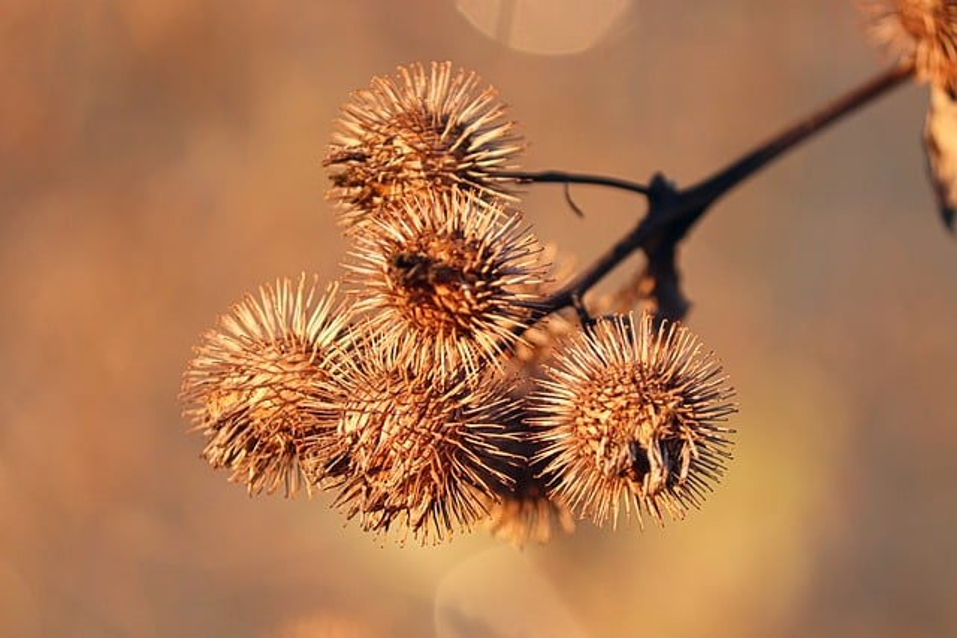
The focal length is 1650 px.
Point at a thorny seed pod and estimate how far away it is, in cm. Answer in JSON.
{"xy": [268, 384], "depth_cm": 20.9}
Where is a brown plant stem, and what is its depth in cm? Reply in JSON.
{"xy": [703, 193], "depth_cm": 22.8}
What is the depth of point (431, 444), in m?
0.197
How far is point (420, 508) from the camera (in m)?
0.199
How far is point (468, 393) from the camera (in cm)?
20.0
